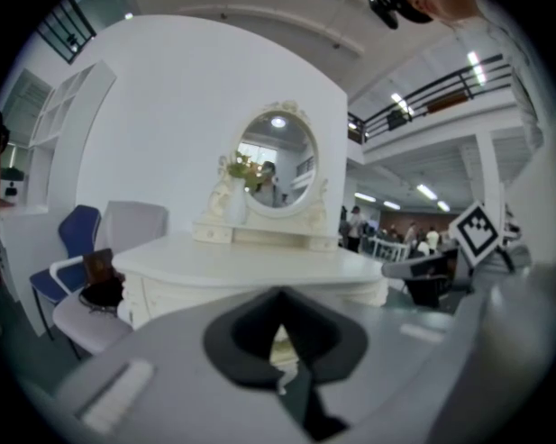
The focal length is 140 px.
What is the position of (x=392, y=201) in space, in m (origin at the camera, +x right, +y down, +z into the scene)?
(5.068, -0.914, 4.922)

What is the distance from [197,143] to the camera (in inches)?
23.62

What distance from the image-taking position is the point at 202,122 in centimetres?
59.0

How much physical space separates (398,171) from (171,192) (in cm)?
479.6

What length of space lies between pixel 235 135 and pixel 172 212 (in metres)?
0.524

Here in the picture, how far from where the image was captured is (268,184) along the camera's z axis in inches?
28.72

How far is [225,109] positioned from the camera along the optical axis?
2.006ft

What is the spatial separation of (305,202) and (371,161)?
279.5 centimetres

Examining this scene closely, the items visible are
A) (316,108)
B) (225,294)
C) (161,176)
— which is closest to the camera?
(225,294)

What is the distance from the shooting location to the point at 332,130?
79.1 centimetres

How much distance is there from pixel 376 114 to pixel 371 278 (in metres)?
3.880

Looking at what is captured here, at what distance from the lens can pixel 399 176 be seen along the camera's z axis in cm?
320.8

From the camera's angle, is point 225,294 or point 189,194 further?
point 189,194

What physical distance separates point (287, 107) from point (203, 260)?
34.68 inches

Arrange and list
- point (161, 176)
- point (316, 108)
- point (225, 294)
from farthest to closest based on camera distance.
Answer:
point (316, 108) > point (161, 176) > point (225, 294)

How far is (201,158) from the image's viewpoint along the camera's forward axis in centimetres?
61.5

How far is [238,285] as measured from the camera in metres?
0.296

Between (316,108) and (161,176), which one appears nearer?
(161,176)

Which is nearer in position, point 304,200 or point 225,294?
point 225,294

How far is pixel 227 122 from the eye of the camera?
624mm

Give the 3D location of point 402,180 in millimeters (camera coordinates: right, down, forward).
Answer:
(3971, -1323, 3324)

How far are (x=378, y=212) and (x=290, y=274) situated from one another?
267.22 inches

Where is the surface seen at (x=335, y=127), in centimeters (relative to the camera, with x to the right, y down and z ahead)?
(40.6, -67.0, 79.9)
